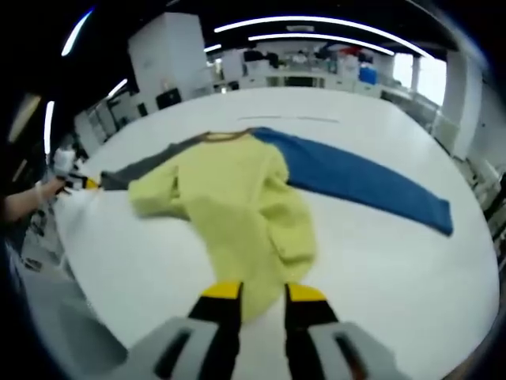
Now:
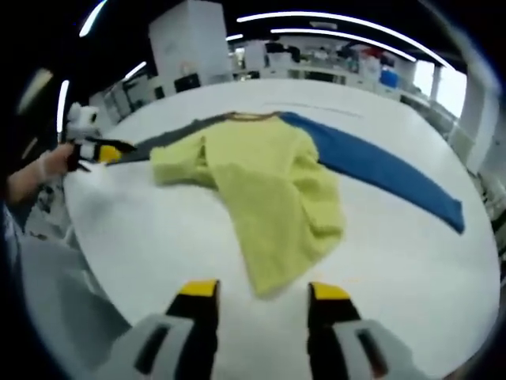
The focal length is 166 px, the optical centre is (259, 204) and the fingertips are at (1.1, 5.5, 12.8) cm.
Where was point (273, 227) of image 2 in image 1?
[242, 261]
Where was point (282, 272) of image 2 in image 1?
[253, 304]
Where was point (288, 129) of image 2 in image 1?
[259, 148]
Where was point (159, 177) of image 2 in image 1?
[137, 210]
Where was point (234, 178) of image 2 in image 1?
[206, 211]
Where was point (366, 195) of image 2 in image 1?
[342, 211]
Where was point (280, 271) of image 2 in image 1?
[250, 303]
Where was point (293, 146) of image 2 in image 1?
[262, 169]
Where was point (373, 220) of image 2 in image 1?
[350, 240]
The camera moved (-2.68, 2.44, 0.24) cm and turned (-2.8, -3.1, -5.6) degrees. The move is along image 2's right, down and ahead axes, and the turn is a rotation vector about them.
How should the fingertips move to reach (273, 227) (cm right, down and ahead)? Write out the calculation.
Same point in image 1: (242, 261)
Lens distortion: small
With the camera's turn undone = (242, 261) rotated by (2.8, 3.1, 5.6) degrees = (246, 250)
Shift in x = 246 − 273 = -27 px
Pixels from centre = 246 − 259 = -13 px
Depth = (focal length × move right − pixels from centre × move ahead) ÷ shift = (166 × (-2.68) − (-13) × 0.24) ÷ (-27) = (-444.88 − (-3.12)) ÷ (-27) = -441.76 ÷ (-27) = 16.4 cm
Right of the camera = (x − centre x) × depth ÷ focal length = (273 − 259) × 16.4 ÷ 166 = 1.4 cm
Down from the camera = (y − centre y) × depth ÷ focal length = (227 − 204) × 16.4 ÷ 166 = 2.3 cm
From the fingertips = (right, down, depth) − fingertips = (1.4, 2.3, 16.4) − (1.1, 5.5, 12.8) = (0.3, -3.2, 3.6) cm
Would closing now pinch that exact spot? no
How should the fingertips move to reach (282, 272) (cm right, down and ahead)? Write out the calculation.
Same point in image 1: (253, 304)
Lens distortion: too large to triangulate
Depth by eye ≈ 13.3 cm
Right of the camera ≈ 1.9 cm
Down from the camera ≈ 5.8 cm
From the fingertips = (right, down, depth) − fingertips = (1.9, 5.8, 13.3) − (1.1, 5.5, 12.8) = (0.8, 0.3, 0.5) cm
Would closing now pinch that exact spot? maybe
